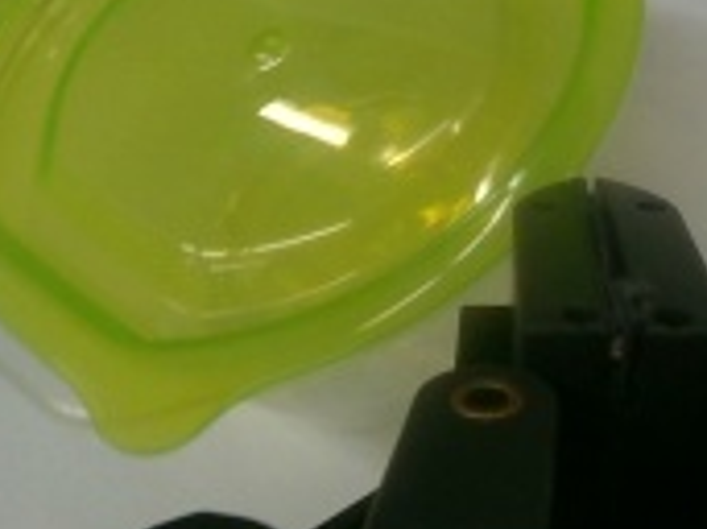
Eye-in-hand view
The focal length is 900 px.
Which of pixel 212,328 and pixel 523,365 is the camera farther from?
pixel 212,328

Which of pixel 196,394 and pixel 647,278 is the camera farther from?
pixel 196,394

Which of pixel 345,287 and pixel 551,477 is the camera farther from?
pixel 345,287

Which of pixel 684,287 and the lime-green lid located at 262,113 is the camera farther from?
the lime-green lid located at 262,113

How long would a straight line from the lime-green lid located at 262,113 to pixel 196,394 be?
about 41 millimetres

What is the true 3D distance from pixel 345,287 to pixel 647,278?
about 55 millimetres

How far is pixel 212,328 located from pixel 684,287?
about 76 millimetres

